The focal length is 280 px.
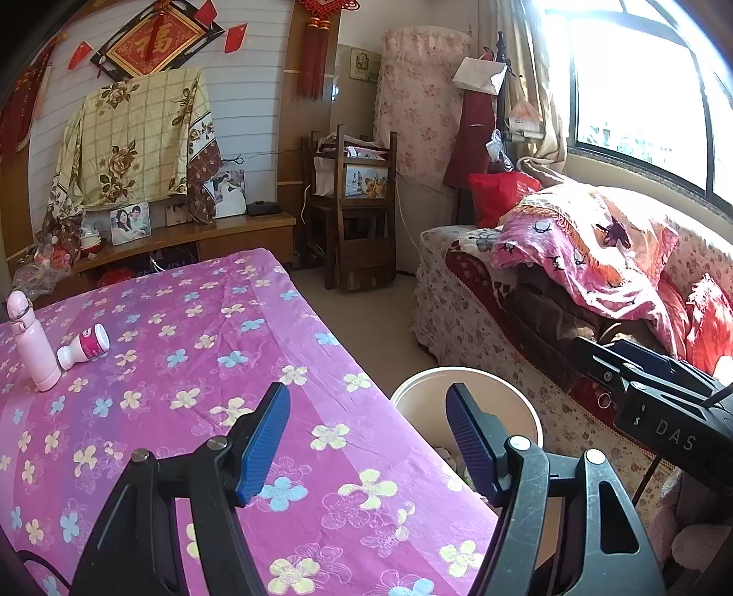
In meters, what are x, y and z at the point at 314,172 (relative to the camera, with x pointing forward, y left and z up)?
(1.524, 0.306, 0.861)

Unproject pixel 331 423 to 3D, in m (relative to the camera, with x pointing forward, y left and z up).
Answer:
(0.286, 0.036, -0.116)

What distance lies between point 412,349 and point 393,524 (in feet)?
3.190

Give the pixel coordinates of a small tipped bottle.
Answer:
(85, 345)

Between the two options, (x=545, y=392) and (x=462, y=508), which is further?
(x=545, y=392)

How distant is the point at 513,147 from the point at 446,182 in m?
0.473

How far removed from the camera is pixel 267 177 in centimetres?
151.6

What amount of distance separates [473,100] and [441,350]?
1.323 meters

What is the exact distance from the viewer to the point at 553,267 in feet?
1.775

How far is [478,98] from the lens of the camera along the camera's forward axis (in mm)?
1069

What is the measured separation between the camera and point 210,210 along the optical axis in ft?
4.312

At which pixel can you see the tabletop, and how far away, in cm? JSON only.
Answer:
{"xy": [193, 349], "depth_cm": 37.0}

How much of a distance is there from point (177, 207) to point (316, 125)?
39.37 inches

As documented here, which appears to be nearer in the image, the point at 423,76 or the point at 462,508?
the point at 462,508

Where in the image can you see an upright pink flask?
(32, 342)

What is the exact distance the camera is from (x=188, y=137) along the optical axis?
0.994 meters

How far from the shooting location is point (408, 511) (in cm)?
20.0

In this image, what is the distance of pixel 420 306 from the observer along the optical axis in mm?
1064

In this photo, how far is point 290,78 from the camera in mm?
1231

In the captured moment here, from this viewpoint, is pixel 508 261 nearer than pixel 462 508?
No
